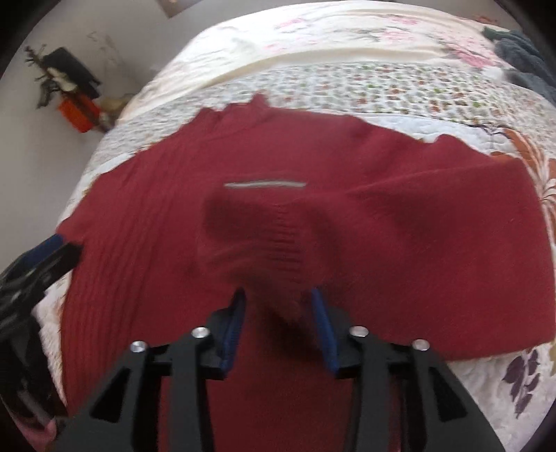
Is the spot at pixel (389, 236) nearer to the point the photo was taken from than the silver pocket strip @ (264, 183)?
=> yes
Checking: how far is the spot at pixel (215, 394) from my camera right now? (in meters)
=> 0.122
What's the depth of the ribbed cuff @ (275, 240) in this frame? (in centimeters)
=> 13.9
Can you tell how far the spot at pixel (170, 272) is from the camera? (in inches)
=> 6.9
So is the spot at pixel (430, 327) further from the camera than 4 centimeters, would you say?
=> yes
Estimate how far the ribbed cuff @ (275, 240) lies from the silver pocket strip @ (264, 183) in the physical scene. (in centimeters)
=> 6.6
